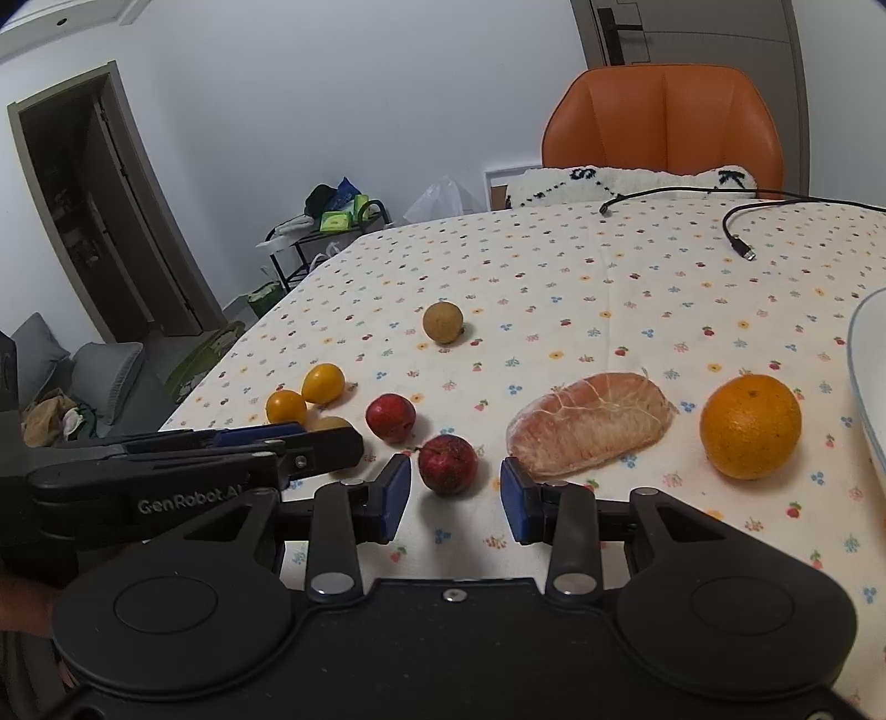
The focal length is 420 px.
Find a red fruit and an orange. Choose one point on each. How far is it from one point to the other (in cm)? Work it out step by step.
Red fruit: at (389, 414), depth ~ 19.7 cm
Orange: at (752, 421), depth ~ 11.9 cm
Gap across the image ~ 13.8 cm
Depth gap = 19.7 - 11.9 = 7.8 cm
Straight-line distance = sqrt(gap across the image**2 + depth gap**2) = sqrt(13.8**2 + 7.8**2) = 15.9 cm
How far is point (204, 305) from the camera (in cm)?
237.2
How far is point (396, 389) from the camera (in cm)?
24.2
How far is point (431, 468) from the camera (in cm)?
16.6
